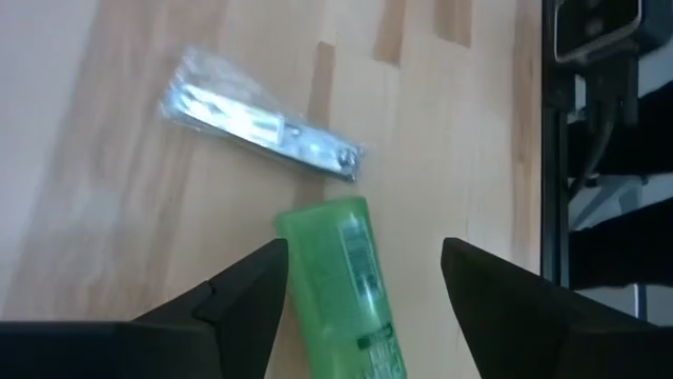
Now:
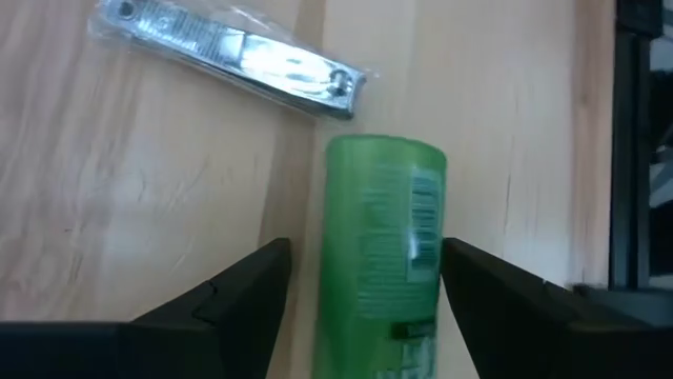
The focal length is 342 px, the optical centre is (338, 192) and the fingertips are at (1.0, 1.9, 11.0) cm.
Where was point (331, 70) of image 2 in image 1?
[341, 148]
